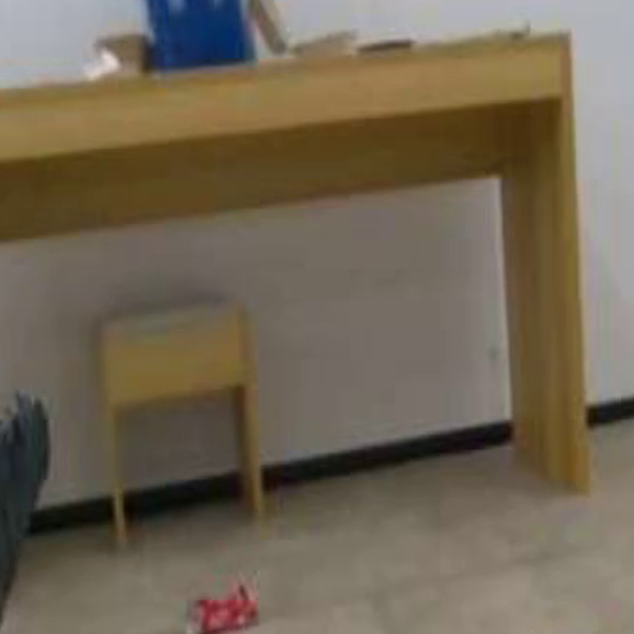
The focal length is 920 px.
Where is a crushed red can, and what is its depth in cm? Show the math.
Position in the image: (209, 616)
Edges: (186, 627), (254, 601)
Apparent size = √((254 − 186)² + (627 − 601)²) = 73 px
True size ≈ 13.0 cm
Distance = focal length × true size ÷ apparent size = 920 × 13.0 ÷ 73 = 163.8 cm
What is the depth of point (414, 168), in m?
2.298
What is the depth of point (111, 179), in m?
2.114
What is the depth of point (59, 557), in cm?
214.3
